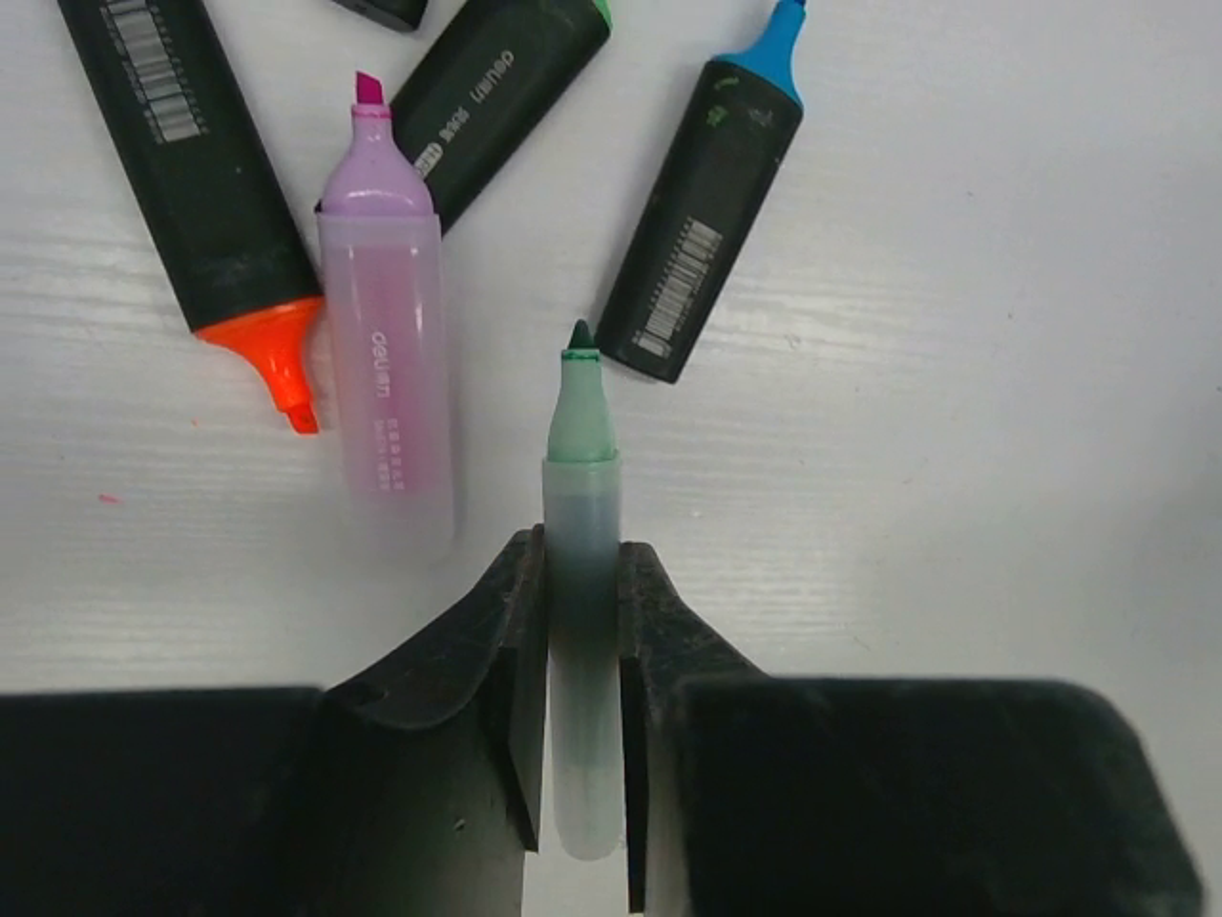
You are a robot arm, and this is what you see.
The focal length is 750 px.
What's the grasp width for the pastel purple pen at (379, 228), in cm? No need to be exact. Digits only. 2
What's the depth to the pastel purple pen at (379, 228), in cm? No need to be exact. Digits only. 15
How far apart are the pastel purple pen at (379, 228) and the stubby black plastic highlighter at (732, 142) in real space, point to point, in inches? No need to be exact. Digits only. 3
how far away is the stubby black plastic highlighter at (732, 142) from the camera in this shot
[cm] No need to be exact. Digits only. 17
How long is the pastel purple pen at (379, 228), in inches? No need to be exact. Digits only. 4
